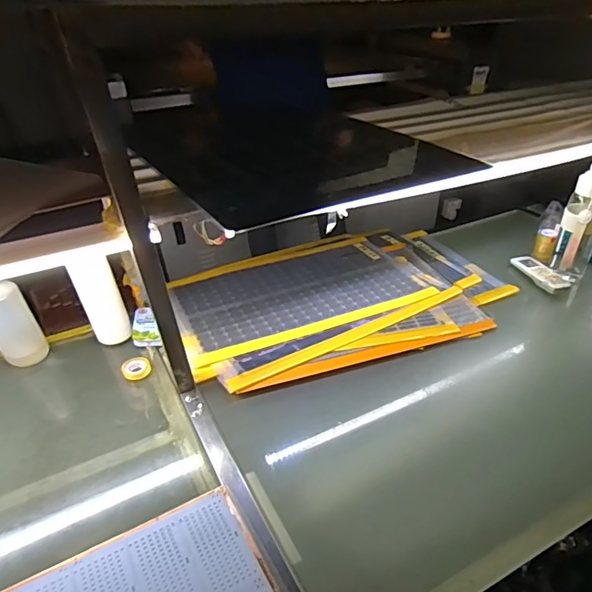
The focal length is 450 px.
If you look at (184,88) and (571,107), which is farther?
(184,88)

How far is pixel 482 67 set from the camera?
6.999 feet

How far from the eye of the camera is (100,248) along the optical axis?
801 millimetres

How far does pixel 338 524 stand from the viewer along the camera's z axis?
541 millimetres

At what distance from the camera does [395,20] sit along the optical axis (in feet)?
2.272

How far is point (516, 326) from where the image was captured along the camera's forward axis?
1.055 m

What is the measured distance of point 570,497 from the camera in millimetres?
551

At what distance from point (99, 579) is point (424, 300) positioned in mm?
744

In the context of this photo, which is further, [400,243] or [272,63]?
[272,63]

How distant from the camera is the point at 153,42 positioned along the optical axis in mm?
1557

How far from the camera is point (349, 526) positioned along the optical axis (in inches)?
21.20

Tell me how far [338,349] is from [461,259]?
0.478 meters

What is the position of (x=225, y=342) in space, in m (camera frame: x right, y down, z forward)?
(-0.129, 0.096, 0.854)

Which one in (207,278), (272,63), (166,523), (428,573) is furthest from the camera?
(272,63)

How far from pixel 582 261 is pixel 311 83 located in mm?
1042

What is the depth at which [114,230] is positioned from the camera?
25.61 inches

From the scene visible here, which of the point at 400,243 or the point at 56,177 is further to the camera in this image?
the point at 400,243

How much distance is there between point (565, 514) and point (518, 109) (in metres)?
0.800

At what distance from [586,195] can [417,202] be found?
1549 millimetres

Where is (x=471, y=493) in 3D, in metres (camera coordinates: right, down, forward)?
(0.239, 0.270, 0.562)

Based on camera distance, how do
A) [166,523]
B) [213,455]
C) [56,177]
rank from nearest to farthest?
[166,523]
[213,455]
[56,177]

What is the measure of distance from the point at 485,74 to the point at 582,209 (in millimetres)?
1454

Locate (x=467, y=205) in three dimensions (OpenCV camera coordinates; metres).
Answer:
(0.858, -0.419, 2.320)
